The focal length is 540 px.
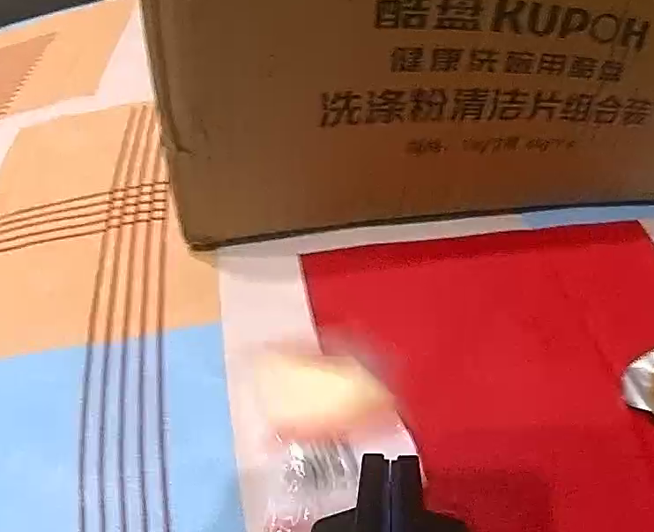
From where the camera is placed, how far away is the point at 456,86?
171 mm

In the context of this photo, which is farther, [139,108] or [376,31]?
[139,108]

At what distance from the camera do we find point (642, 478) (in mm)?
136

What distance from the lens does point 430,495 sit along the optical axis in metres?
0.136

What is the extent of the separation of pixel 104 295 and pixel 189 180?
0.054 meters

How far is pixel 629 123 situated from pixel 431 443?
0.150m

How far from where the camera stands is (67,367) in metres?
0.167

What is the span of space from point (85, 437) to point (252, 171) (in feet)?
0.332

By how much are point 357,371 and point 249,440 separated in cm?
4.0

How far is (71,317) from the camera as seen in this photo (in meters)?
0.183

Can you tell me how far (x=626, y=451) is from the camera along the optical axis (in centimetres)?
14.3

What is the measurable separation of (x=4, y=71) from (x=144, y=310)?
1.051 feet

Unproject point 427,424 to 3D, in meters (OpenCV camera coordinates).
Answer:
(0.029, 0.047, 0.153)

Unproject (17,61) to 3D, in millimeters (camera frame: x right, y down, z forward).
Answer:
(-260, -176, 376)

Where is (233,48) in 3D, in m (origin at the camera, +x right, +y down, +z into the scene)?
(-0.028, -0.063, 0.148)

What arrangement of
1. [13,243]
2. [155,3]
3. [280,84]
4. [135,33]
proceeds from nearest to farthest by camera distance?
[155,3]
[280,84]
[13,243]
[135,33]

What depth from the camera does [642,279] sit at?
197mm

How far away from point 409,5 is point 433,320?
0.338 feet

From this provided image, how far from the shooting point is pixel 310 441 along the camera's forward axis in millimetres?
149

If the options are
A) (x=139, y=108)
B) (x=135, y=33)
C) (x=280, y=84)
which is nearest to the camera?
(x=280, y=84)

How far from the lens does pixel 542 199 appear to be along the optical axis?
217 millimetres

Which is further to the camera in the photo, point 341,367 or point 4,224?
point 4,224

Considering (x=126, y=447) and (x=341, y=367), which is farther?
(x=341, y=367)
